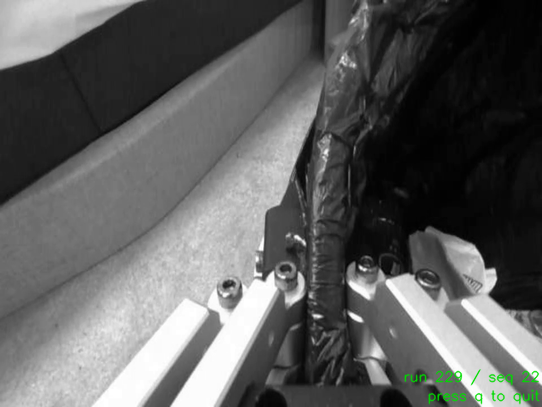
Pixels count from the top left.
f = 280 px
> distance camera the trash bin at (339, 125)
Close to 10.4 centimeters.
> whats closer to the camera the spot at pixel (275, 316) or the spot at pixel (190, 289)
It looks like the spot at pixel (275, 316) is nearer.
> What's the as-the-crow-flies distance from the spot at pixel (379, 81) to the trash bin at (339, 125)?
Best guess: 2.0 centimeters.
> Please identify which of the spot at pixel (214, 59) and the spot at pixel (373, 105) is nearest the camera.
The spot at pixel (373, 105) is nearer.
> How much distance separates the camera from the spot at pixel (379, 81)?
It's about 10.6 centimeters away.
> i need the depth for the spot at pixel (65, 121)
Approximately 42.8 centimeters.
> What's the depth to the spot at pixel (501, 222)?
It's roughly 22.6 centimeters from the lens.
